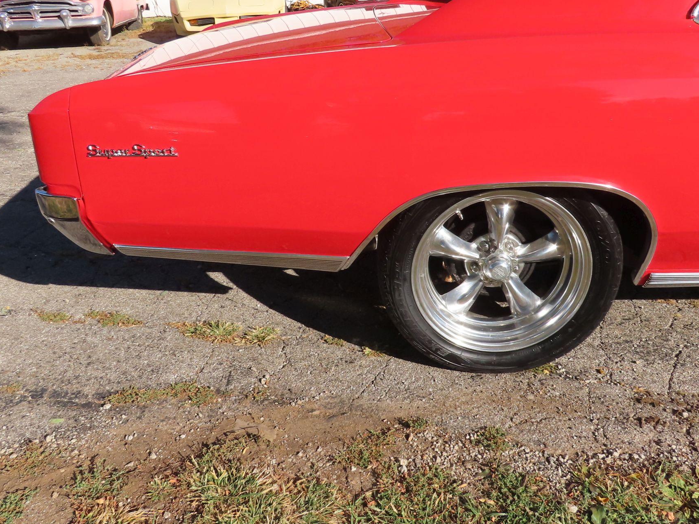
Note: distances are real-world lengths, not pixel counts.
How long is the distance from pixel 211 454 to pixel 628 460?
128 cm

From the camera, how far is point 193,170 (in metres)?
2.26

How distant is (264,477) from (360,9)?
2.17 m

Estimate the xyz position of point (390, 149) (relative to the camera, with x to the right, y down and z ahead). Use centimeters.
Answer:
(13, -36, 213)

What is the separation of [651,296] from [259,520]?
6.87 ft

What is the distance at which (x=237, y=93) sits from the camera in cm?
217

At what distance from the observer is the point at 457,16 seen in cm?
223

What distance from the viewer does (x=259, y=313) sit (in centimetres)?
308

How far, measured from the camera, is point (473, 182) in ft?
7.08

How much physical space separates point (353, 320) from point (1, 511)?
4.91 ft

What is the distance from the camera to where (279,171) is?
7.26 ft

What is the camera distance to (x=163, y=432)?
229 cm

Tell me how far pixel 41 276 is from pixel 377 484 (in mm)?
2269

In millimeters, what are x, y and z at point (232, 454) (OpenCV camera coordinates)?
(-364, 595, 2161)

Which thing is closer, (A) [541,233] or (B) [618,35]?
(B) [618,35]

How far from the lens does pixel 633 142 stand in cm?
208

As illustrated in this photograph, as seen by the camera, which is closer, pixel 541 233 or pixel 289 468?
pixel 289 468

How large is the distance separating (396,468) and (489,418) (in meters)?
0.41

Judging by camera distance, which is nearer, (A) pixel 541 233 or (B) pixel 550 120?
(B) pixel 550 120

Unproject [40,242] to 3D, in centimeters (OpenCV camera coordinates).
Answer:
(-175, -11, 387)

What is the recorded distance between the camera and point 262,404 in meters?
2.43
